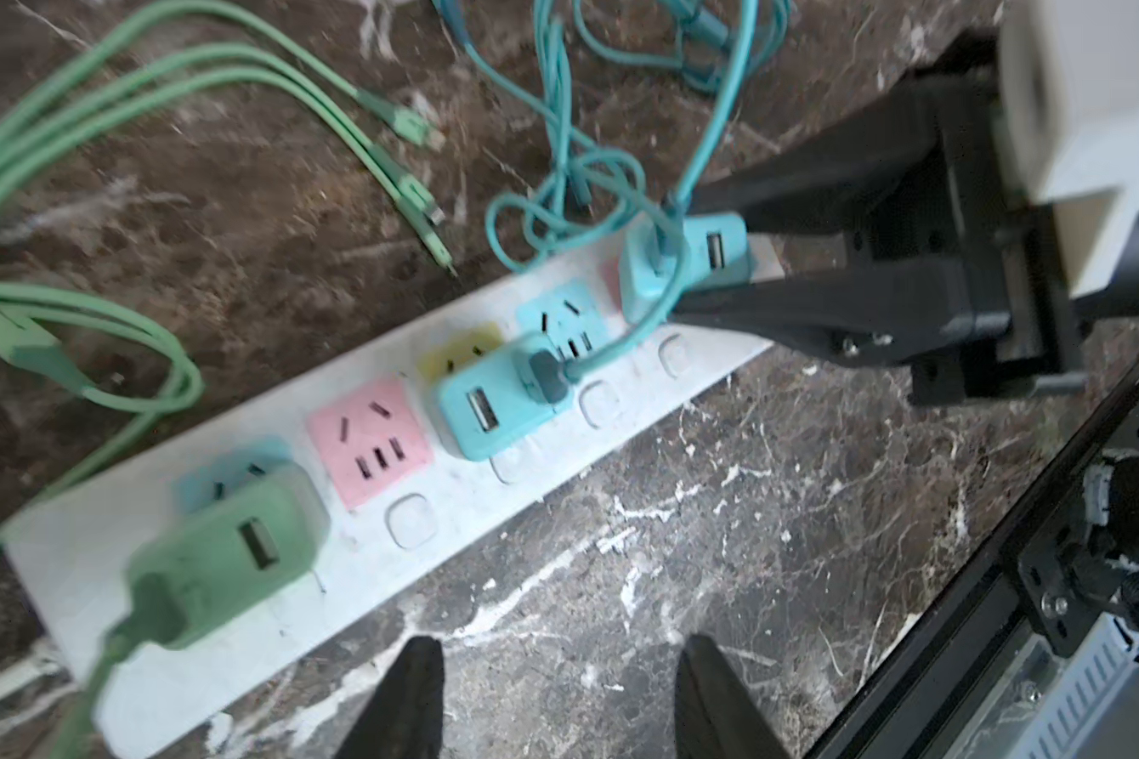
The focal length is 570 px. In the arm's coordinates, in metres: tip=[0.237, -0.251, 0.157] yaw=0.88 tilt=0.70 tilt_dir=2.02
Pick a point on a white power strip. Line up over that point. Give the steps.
White power strip: pixel (69, 545)
Spot straight below the gripper: (448, 546)
Offset right in the image ≈ -0.112 m
Offset up in the image ≈ 0.006 m
Image right, in the arm's axes = (cos(yaw), sin(yaw)) = (cos(0.88), sin(0.88)) = (0.637, 0.771)
Image up, in the arm's axes = (-sin(yaw), cos(yaw)) = (-0.771, 0.637)
Move = offset right · image right + offset up · image up = -0.112 · (0.637, 0.771) + 0.006 · (-0.771, 0.637) = (-0.076, -0.083) m
Target = tip + move = (0.237, -0.251) + (-0.076, -0.083) = (0.161, -0.334) m
Length of the move = √((-0.076)² + (-0.083)²) = 0.113 m
Lined up to begin with (within 0.02 m)? 0.113 ≥ 0.02, so no
